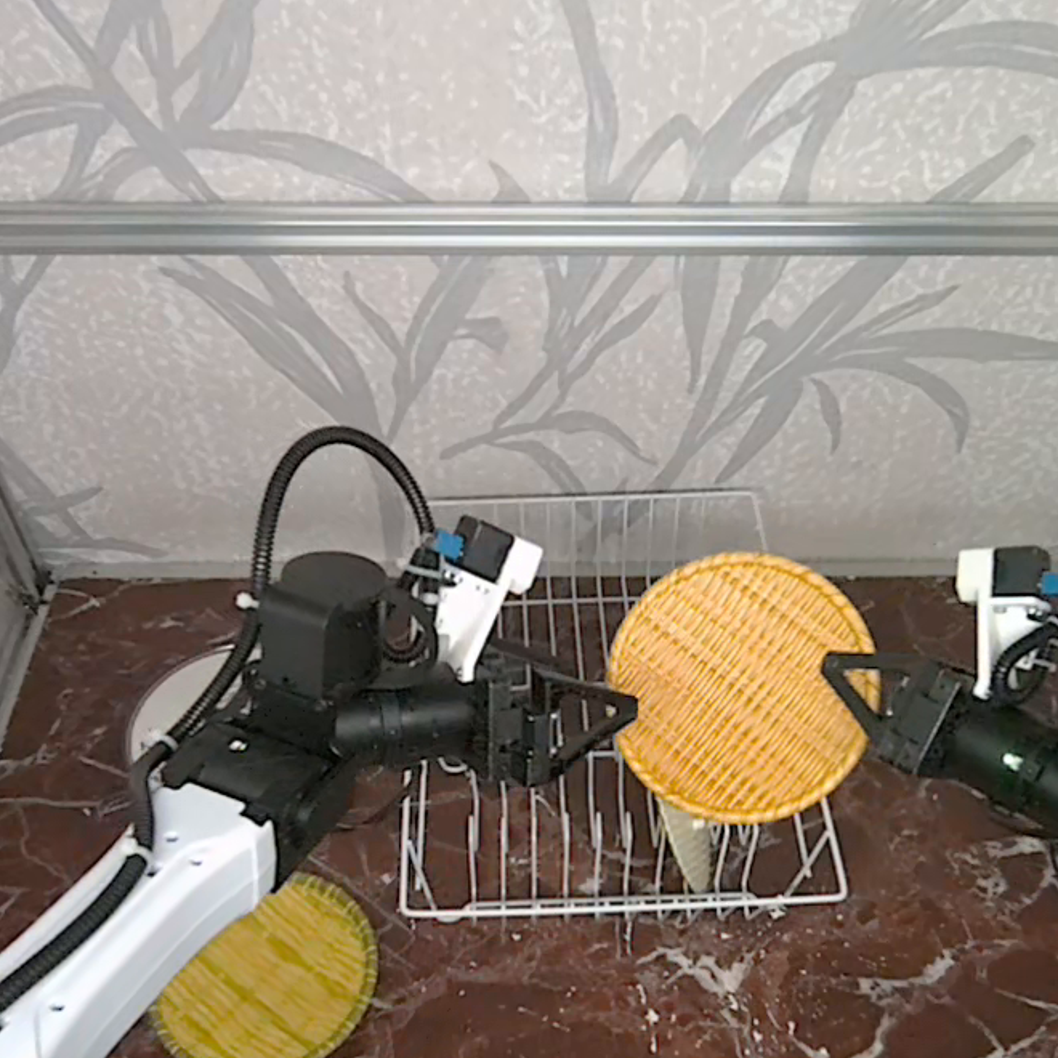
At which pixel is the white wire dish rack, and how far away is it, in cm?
(605, 852), 102.8 cm
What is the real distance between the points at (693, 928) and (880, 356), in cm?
54.9
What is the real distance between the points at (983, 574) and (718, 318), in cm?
45.5
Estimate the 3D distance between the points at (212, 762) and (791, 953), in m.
0.552
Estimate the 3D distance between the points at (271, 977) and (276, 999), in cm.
2.3
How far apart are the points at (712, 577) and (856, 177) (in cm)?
40.6
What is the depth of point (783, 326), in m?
1.068
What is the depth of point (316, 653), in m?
0.605
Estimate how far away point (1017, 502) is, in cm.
122.7
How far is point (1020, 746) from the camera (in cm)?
66.9
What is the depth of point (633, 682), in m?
0.804
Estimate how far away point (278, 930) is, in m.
0.963
